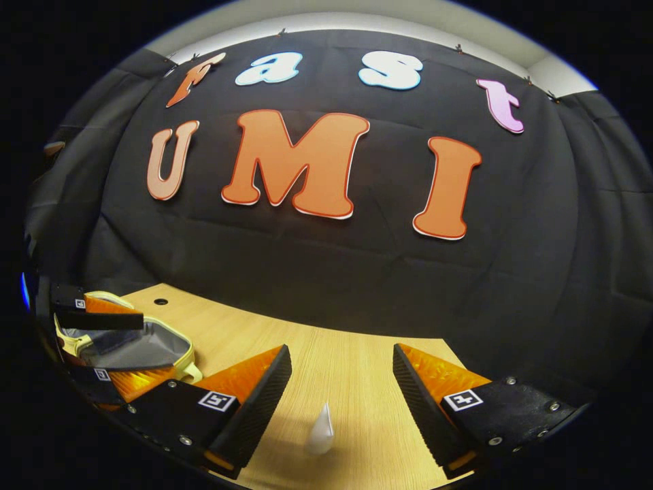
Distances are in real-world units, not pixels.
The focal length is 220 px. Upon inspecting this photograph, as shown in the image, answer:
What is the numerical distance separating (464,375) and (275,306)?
23.45 inches

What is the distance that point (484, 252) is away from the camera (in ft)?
1.630

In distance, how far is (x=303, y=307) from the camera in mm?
601

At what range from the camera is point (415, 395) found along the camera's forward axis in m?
0.078

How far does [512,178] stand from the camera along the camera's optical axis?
0.438m

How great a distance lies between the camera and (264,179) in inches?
20.02

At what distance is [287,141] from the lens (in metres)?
0.484

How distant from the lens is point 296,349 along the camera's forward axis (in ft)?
1.627

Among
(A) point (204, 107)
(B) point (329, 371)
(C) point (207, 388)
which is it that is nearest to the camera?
(C) point (207, 388)

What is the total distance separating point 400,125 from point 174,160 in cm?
67.8

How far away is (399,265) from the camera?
1.744ft

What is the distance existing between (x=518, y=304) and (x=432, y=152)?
640 millimetres

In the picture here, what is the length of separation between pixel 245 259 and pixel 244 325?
21.9 centimetres

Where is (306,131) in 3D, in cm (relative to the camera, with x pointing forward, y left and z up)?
(47.8, 5.5, 32.5)

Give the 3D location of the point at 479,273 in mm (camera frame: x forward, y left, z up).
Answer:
(512, -443, -93)

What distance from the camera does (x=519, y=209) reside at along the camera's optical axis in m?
0.452

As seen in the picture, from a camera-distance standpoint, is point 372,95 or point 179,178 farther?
point 179,178

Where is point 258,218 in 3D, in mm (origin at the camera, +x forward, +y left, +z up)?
(537, 176, 79)

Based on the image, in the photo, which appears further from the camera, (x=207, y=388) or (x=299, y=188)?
(x=299, y=188)

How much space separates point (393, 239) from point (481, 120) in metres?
0.507

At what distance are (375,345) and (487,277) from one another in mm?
408

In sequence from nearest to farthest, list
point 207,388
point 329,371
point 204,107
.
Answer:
1. point 207,388
2. point 329,371
3. point 204,107

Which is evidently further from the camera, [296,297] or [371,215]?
[296,297]
